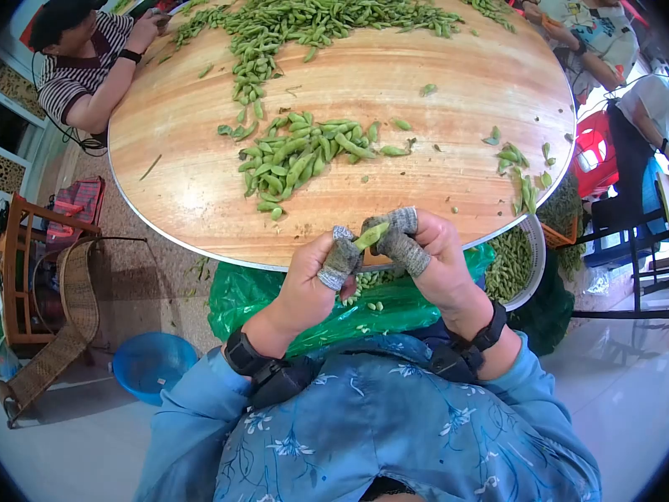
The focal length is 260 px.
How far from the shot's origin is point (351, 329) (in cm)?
40.1

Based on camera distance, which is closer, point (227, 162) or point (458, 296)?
point (458, 296)

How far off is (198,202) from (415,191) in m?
0.287

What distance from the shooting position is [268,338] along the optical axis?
22.3 centimetres

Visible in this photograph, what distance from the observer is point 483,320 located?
0.216 metres

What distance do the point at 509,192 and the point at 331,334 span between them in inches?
13.53

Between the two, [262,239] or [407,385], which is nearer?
[407,385]

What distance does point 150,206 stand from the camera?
0.329 metres

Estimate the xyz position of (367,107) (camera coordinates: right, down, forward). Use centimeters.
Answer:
(4.6, -19.9, 31.7)

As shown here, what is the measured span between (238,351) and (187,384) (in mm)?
87

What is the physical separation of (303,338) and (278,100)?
0.387 metres

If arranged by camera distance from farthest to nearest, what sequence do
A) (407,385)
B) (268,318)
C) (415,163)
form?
(415,163)
(268,318)
(407,385)

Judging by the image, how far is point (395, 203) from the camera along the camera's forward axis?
0.294m

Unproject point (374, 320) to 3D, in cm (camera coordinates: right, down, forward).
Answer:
(6.6, 11.6, 41.6)

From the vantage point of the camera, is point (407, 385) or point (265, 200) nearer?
point (407, 385)

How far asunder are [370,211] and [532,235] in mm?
875

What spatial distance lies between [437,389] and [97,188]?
83.13 inches

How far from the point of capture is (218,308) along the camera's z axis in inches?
18.77

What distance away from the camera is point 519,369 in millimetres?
213

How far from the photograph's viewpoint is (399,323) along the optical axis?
0.407 meters

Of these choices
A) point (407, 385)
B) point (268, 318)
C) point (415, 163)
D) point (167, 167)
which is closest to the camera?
point (407, 385)

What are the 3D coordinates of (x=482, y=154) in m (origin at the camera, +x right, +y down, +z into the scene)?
(0.204, -0.131, 0.293)

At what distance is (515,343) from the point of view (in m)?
0.228
